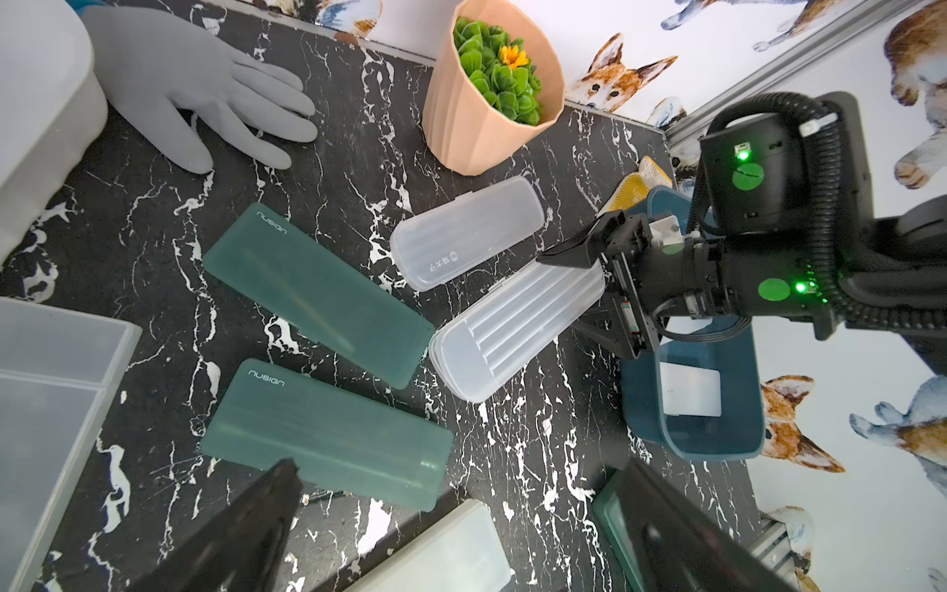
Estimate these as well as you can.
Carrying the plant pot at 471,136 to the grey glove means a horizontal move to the left in the frame.
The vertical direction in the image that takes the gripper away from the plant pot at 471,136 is down.
